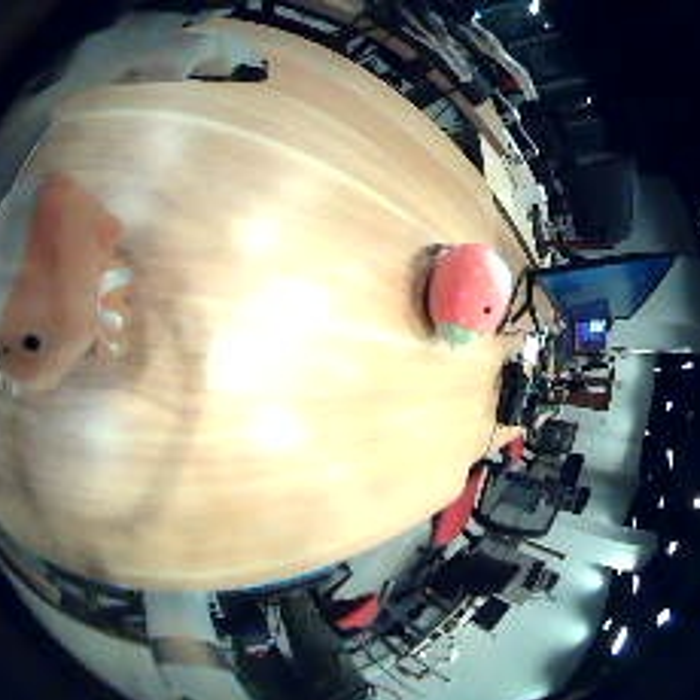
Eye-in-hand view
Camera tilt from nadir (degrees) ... 35
